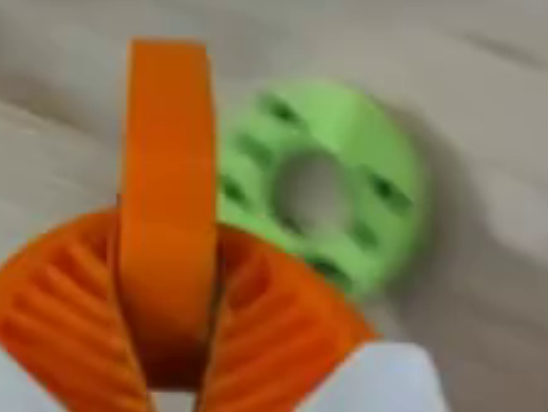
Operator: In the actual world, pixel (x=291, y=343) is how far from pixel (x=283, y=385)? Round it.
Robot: 1cm
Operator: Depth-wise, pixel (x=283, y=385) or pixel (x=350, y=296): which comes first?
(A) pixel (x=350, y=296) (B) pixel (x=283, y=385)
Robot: (B) pixel (x=283, y=385)
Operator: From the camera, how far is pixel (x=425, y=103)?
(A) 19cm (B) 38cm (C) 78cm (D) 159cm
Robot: (B) 38cm
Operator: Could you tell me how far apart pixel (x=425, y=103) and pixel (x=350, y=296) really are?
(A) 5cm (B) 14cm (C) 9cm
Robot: (C) 9cm
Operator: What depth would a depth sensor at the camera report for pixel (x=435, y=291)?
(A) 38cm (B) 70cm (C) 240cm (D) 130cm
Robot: (A) 38cm
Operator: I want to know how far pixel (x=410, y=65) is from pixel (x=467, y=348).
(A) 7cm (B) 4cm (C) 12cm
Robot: (C) 12cm
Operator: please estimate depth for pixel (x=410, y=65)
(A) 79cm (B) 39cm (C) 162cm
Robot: (B) 39cm
